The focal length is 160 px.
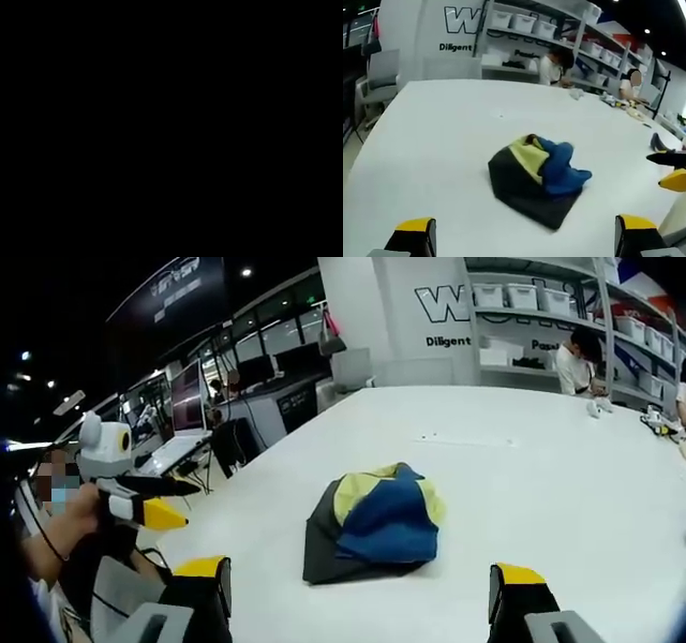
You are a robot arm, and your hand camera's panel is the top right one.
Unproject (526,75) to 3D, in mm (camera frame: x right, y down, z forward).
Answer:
(192, -906, 2694)

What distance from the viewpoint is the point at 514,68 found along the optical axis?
2.155 m

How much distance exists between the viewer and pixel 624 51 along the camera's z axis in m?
2.817

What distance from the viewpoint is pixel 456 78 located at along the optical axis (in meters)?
1.101

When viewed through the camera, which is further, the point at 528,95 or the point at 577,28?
the point at 577,28

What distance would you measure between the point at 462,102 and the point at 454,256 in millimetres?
591

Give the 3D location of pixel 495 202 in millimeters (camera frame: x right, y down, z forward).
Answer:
(-37, 135, 277)

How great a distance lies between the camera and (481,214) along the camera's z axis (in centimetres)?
24.8

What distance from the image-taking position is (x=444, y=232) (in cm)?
20.3

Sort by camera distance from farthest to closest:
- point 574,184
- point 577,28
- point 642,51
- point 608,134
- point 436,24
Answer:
1. point 642,51
2. point 577,28
3. point 436,24
4. point 608,134
5. point 574,184

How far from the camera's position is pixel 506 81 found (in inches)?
45.00

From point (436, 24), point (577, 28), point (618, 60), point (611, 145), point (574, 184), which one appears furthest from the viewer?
point (618, 60)

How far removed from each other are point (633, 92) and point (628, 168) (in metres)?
2.215

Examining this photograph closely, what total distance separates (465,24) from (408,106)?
221.2cm

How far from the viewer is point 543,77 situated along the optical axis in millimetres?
1778

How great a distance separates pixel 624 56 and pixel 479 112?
12.536 ft

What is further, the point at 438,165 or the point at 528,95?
the point at 528,95

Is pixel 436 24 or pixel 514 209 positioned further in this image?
pixel 436 24

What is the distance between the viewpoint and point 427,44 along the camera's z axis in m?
2.007

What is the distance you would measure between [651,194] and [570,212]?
320mm

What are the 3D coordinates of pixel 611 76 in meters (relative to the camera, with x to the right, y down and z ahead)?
(2.361, -1.367, 3.420)

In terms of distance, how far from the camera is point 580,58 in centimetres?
318.4

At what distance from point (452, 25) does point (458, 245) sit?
2.718 meters
